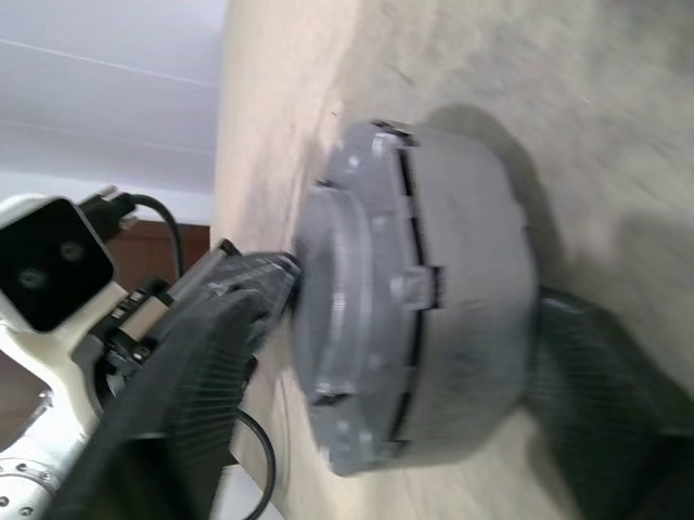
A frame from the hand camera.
real distance the motor housing at column 466, row 304 to point column 655, row 264 - 0.033 meters
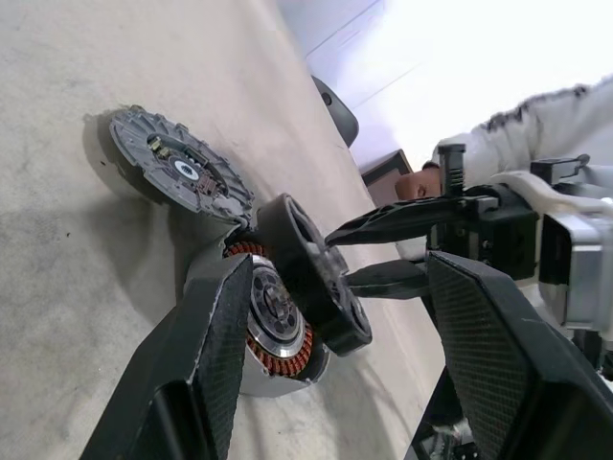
real distance the lid at column 177, row 172 to point column 273, row 139 - 0.206 meters
